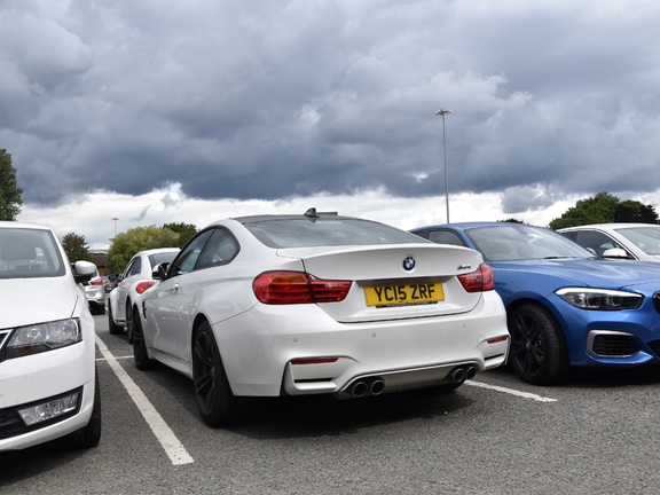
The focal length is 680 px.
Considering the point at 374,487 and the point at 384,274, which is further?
the point at 384,274

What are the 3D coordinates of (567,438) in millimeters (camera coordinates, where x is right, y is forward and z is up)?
(1415, 4032, -1136)

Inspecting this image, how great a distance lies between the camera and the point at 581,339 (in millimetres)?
5296

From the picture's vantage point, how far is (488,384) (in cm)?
568

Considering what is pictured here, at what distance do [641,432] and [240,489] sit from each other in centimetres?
244

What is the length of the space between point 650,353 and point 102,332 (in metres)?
9.78

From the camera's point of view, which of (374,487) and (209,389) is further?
(209,389)

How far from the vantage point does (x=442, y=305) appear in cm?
433

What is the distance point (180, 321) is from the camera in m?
5.29

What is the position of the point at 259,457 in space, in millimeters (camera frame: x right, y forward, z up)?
(-409, 3928, -1222)

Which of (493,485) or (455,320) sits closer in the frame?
(493,485)

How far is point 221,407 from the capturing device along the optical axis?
4.45 m

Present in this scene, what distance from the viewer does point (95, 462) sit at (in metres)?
3.98

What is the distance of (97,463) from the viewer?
3.96m

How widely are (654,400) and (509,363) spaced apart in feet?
5.17

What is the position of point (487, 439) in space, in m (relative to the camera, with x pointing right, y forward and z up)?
(0.95, 4.08, -1.16)

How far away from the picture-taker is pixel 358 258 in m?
4.09

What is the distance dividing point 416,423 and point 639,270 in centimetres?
264

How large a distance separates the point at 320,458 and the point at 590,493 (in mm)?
1458

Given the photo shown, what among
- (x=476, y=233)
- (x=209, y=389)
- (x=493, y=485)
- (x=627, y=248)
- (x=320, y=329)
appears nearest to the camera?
(x=493, y=485)

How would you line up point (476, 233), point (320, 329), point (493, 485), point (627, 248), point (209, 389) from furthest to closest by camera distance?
point (627, 248)
point (476, 233)
point (209, 389)
point (320, 329)
point (493, 485)

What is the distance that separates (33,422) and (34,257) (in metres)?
1.60

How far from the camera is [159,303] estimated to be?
6065 mm
